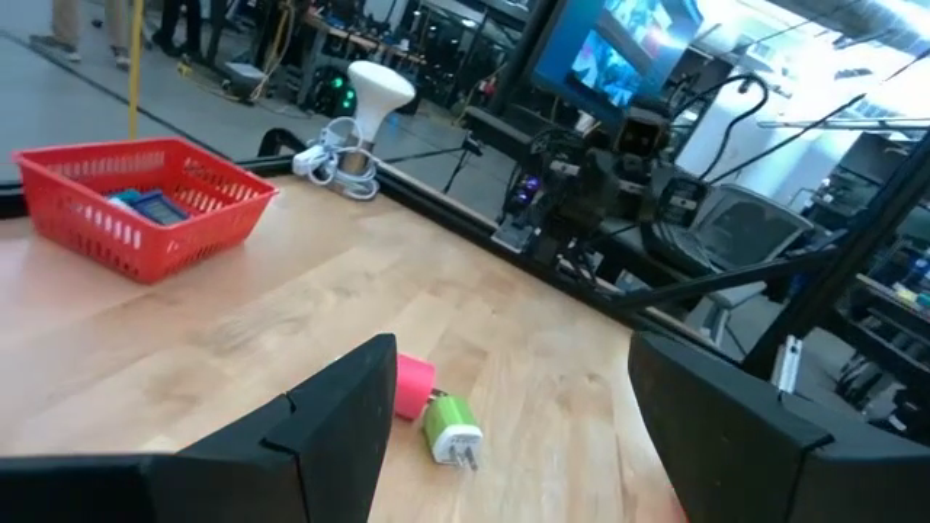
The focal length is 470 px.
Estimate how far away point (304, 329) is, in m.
0.37
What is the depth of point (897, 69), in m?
3.94
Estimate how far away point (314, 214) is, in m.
0.56
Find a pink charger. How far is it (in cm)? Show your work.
Location: (414, 369)
Edge pixels: (413, 419), (416, 359)
Apparent size = √((416 − 413)² + (419 − 359)²) = 60 px
Real size ≈ 4.2 cm
Distance from the camera = focal length × real size / apparent size = 470 × 4.2 / 60 = 32.9 cm
